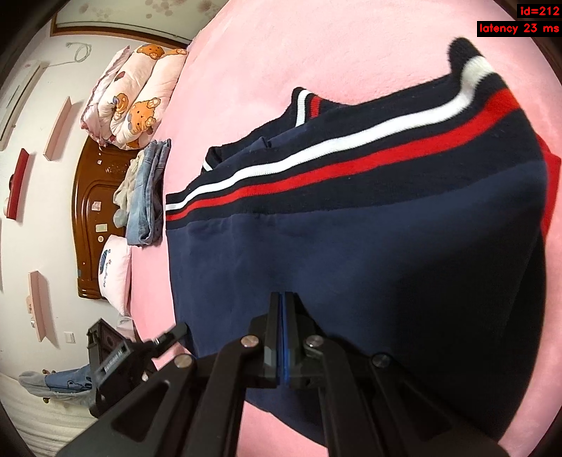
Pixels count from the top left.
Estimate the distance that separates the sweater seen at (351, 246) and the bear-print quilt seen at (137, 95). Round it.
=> 1.35 metres
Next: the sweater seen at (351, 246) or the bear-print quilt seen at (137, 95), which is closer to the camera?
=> The sweater
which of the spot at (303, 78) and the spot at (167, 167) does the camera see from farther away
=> The spot at (167, 167)
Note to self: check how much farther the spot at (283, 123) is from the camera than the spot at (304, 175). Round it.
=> 0.02 metres
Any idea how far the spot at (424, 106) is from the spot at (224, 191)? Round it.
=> 0.14 metres
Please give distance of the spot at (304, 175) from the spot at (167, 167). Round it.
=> 0.41 metres
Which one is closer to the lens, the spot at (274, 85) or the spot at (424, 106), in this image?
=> The spot at (424, 106)
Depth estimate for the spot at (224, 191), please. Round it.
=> 0.16 metres
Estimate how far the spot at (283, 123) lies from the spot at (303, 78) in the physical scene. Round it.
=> 0.04 metres
